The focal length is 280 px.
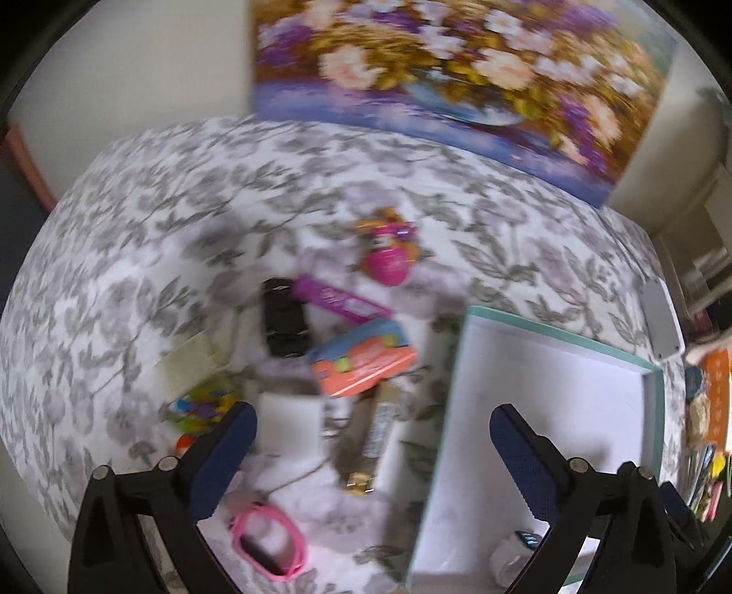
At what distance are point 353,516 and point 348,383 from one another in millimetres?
99

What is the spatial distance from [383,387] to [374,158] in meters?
0.27

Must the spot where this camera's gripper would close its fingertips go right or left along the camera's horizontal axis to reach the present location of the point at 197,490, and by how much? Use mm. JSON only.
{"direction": "left", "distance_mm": 49}

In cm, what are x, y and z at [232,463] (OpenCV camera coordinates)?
(-4.8, 4.9, 8.0)

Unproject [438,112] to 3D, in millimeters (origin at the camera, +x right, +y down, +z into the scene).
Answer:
(90, -281, 292)

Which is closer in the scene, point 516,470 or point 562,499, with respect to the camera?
point 562,499

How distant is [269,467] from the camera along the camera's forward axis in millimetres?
172

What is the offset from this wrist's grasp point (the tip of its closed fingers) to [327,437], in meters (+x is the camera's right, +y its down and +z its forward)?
(-0.030, 0.047, 0.055)

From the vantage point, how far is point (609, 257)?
0.28m

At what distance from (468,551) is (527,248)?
0.30 meters

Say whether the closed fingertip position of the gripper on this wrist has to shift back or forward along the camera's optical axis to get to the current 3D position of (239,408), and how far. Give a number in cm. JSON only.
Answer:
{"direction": "back", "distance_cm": 3.6}

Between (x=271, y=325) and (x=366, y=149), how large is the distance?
26.3 cm

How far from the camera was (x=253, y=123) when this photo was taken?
332mm

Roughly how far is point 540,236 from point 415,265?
173 mm

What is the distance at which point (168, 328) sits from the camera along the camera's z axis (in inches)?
8.02

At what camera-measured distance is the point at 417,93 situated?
276 mm

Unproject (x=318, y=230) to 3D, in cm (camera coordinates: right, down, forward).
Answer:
(-4.8, -8.4, 24.8)

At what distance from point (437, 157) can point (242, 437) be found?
0.37 metres

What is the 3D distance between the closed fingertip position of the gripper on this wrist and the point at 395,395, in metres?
0.06

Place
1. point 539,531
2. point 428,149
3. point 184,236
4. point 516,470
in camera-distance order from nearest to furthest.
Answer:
point 516,470 → point 539,531 → point 184,236 → point 428,149

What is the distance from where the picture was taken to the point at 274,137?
314 millimetres

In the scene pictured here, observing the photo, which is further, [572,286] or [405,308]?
[572,286]

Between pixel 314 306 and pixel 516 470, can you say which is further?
pixel 314 306

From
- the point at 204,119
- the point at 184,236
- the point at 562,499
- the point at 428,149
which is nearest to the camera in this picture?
the point at 562,499

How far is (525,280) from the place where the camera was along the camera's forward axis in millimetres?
249

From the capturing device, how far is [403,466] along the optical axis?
0.18 meters

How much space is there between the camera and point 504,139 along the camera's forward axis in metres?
0.30
